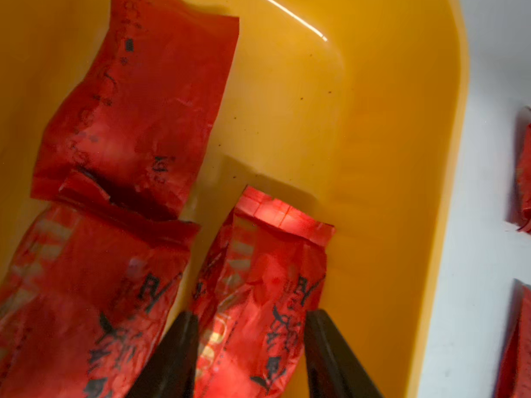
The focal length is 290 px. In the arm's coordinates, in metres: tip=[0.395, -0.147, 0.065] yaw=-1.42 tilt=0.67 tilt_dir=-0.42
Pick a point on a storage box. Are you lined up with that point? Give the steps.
Storage box: at (428, 118)
Where the gripper would land, going straight down: (231, 295)
Gap right in the picture ≈ 0.081 m
Gap up in the picture ≈ 0.068 m
Picture right, in the arm's axes = (cos(yaw), sin(yaw)) = (cos(-1.42), sin(-1.42)) = (0.150, -0.989)
Picture up, in the arm's axes = (-sin(yaw), cos(yaw)) = (0.989, 0.150)
Move = gap right × picture right + gap up × picture up = 0.081 × (0.150, -0.989) + 0.068 × (0.989, 0.150) = (0.079, -0.070) m
Goal = tip + move = (0.395, -0.147) + (0.079, -0.070) = (0.474, -0.217) m
Distance to move = √(0.079² + (-0.070)²) = 0.106 m
Lined up (within 0.02 m)? 0.106 ≥ 0.02, so no
